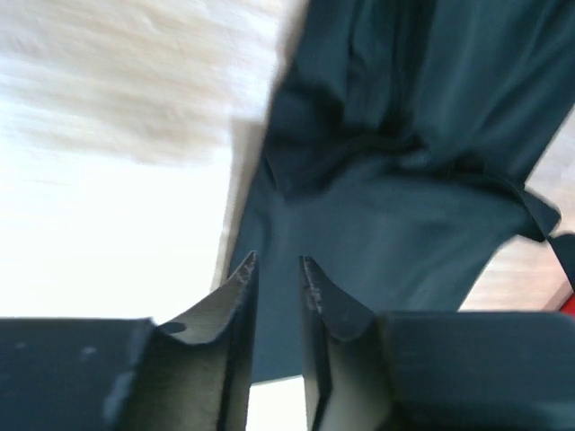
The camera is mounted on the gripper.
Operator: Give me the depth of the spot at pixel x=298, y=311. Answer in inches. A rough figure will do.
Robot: Close to 10 in.
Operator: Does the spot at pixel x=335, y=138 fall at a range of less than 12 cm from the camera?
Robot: No.
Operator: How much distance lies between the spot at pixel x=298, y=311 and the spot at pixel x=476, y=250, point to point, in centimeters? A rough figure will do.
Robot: Around 15 cm.
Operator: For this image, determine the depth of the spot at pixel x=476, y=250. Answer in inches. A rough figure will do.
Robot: Estimated at 11 in.
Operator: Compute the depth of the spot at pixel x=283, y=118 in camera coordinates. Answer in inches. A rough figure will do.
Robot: 7 in.
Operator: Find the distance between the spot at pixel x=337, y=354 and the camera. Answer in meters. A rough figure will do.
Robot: About 0.06 m.
